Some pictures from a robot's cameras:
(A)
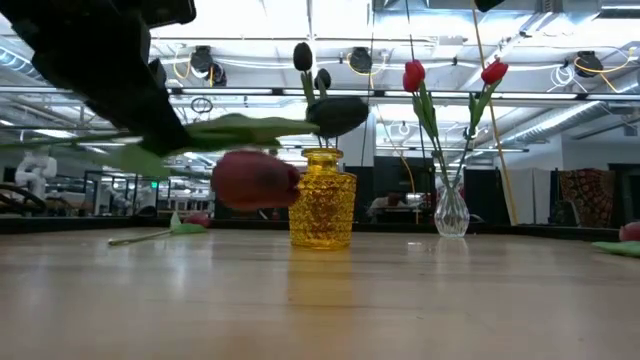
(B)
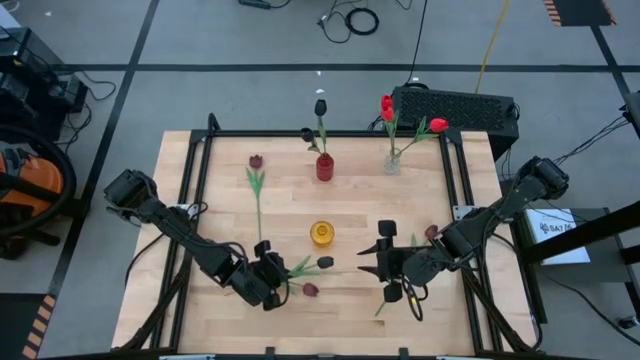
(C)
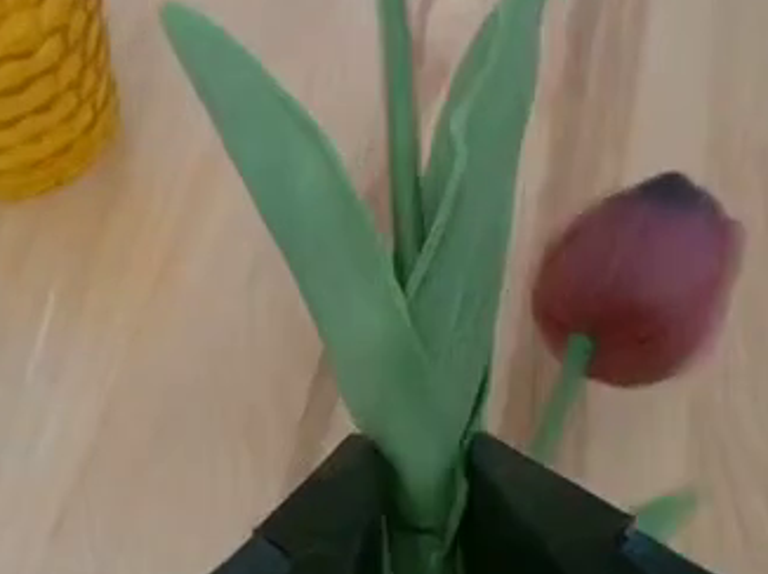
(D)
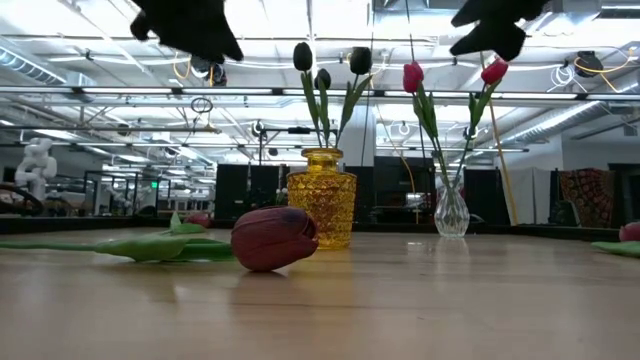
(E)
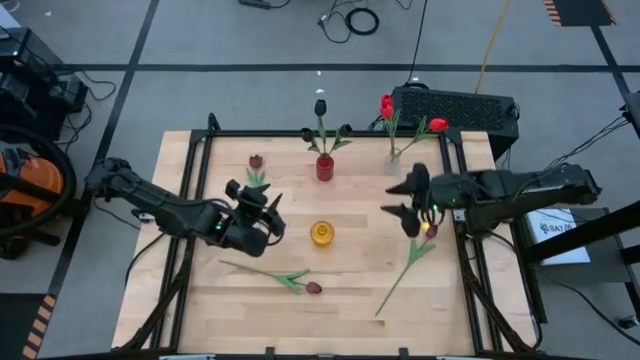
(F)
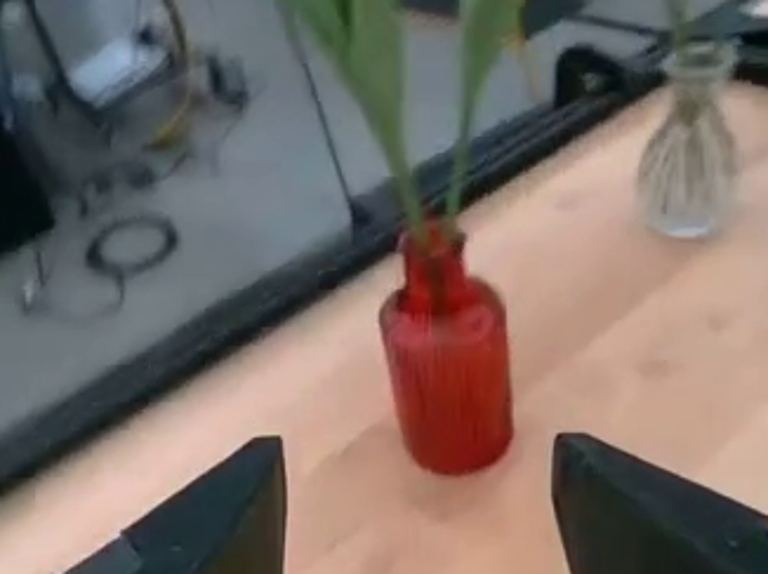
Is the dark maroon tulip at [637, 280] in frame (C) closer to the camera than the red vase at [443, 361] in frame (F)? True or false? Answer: true
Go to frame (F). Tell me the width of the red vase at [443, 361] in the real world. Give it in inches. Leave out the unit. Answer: 2.2
